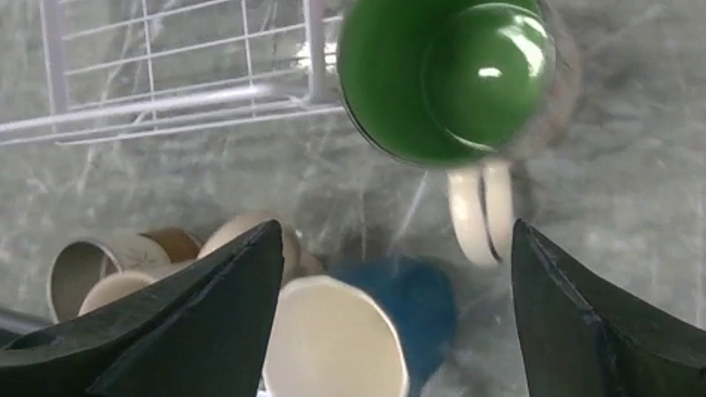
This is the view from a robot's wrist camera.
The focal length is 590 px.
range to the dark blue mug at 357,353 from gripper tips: 15.9 centimetres.
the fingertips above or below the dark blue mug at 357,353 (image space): Above.
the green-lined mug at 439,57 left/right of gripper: Right.
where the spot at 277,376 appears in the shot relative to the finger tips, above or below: Below.
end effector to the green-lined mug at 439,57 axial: 20.0 centimetres.
